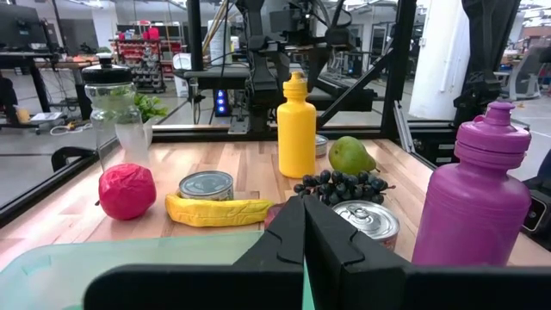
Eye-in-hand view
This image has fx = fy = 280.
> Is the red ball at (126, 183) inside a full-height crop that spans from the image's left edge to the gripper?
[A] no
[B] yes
[B] yes
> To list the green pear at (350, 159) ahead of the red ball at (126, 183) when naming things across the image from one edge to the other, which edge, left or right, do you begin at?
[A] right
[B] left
[A] right
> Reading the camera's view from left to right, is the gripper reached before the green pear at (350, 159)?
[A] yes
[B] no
[A] yes
